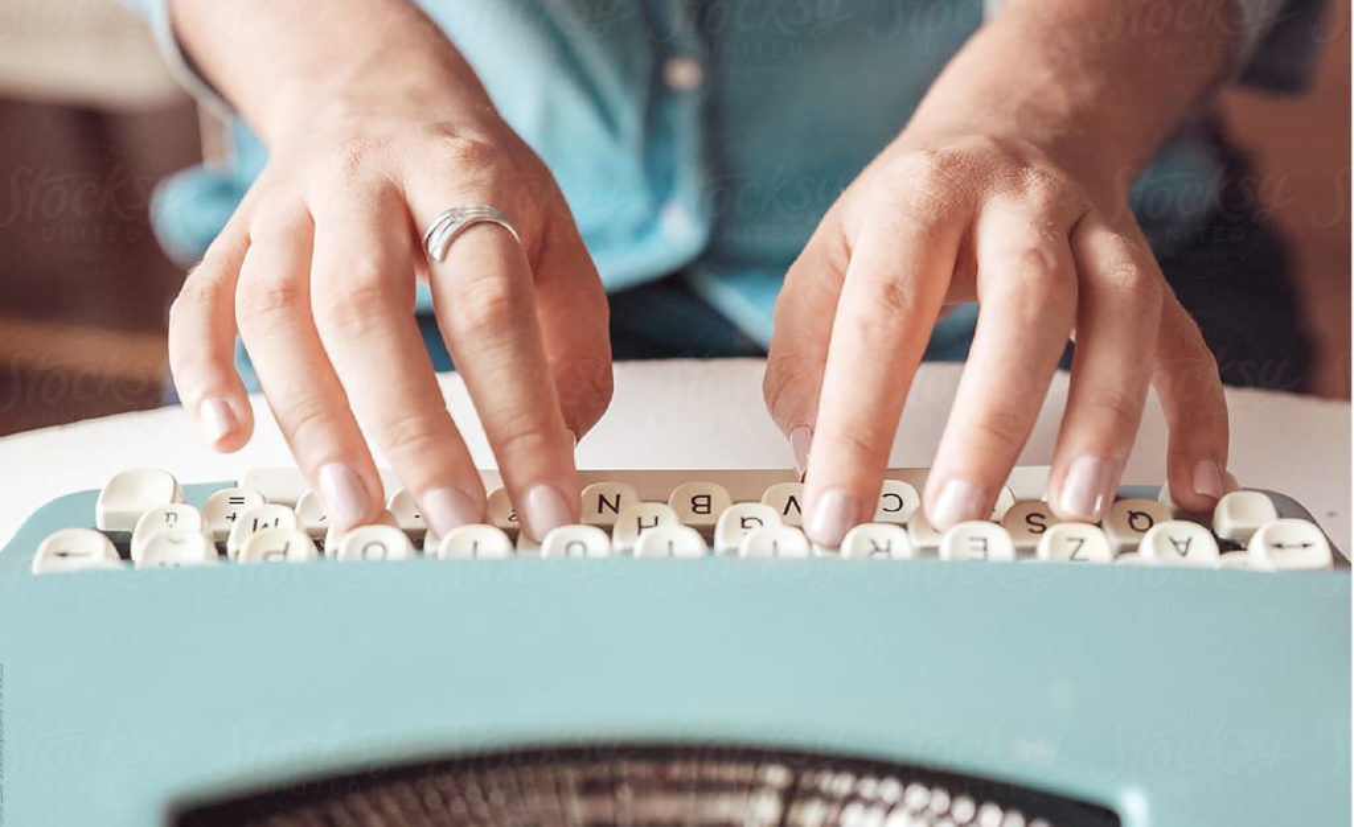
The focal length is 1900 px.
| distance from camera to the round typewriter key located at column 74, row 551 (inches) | 14.1 |
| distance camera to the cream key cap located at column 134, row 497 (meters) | 0.378 |
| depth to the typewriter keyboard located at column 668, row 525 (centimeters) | 36.0 |
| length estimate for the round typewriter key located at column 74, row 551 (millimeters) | 16 |
